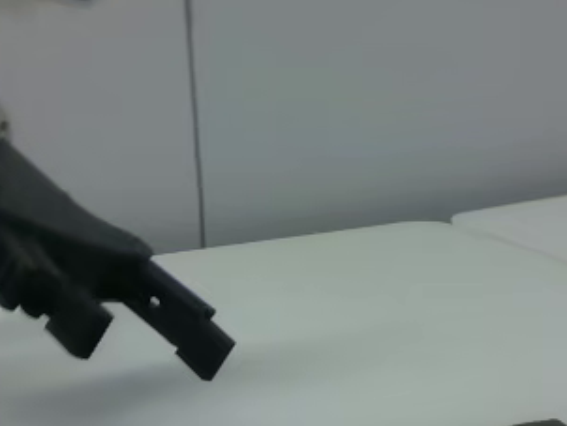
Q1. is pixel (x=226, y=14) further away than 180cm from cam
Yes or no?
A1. No.

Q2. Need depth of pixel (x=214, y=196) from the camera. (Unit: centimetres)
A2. Around 97cm.

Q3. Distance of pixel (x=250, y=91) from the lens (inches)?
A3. Around 38in.

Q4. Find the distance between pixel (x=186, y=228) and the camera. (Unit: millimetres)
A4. Around 966mm.

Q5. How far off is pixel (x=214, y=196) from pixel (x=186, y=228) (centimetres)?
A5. Around 4cm.

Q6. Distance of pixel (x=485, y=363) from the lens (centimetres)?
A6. Around 64cm.

